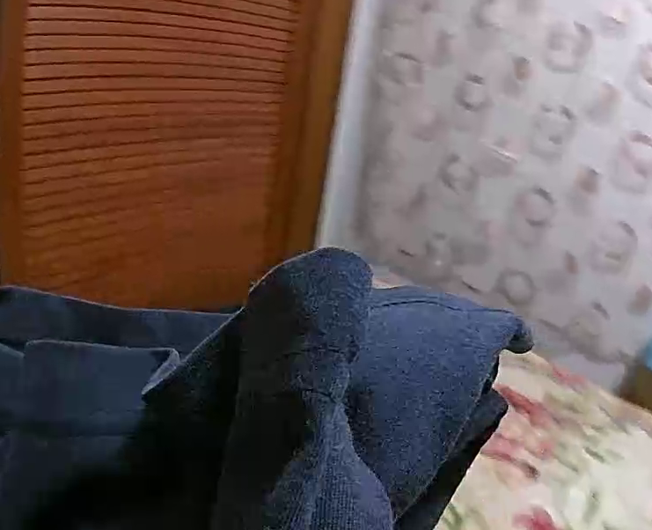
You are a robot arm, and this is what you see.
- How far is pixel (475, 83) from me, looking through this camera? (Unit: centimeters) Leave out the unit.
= 192.3
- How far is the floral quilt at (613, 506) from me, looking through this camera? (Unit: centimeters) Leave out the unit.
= 79.5
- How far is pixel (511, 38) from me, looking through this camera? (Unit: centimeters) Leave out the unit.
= 180.0
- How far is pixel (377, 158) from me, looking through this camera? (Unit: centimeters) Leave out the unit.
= 223.6
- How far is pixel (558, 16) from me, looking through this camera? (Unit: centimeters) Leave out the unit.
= 168.4
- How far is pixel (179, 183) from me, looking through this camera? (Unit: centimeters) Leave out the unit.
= 104.5
